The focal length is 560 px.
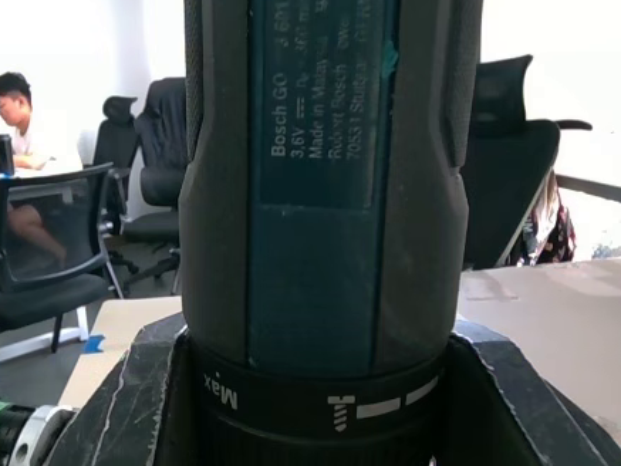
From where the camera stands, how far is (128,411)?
0.061m

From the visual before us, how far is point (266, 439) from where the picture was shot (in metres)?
0.070

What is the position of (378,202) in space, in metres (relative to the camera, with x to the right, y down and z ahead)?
(0.008, -0.003, 0.063)

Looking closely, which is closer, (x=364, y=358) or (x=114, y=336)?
(x=364, y=358)

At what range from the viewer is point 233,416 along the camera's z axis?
0.071 m

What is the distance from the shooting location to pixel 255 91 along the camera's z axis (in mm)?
62

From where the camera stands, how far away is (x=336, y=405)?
0.067m

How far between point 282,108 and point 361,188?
12mm

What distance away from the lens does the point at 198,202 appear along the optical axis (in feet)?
0.218

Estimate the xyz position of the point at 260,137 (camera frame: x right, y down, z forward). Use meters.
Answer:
(-0.006, -0.011, 0.062)

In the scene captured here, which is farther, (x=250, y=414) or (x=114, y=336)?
(x=114, y=336)

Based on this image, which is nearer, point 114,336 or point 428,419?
point 428,419

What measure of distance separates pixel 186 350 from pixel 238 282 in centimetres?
1.6

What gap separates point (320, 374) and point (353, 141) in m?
0.028

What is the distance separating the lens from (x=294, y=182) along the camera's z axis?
0.205 ft

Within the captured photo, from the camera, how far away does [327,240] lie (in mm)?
63

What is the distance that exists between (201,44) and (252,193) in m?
0.018

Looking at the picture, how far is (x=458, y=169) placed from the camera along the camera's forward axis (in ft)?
0.222

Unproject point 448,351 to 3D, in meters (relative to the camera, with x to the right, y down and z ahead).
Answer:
(0.019, 0.017, 0.079)

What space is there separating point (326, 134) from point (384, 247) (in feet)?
0.047
